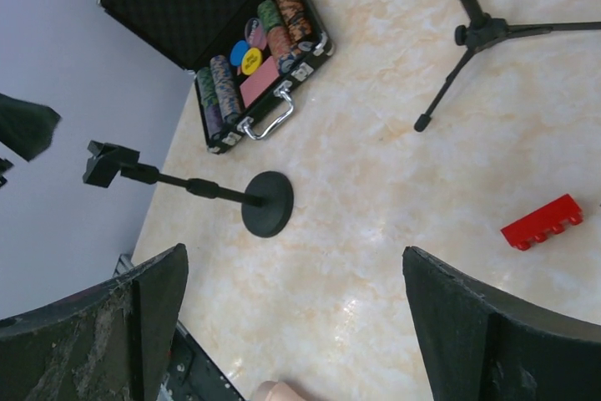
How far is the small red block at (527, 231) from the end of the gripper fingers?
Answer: Roughly 274 millimetres.
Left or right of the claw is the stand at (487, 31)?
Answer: Right.
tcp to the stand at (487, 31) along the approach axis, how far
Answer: Roughly 299 millimetres.
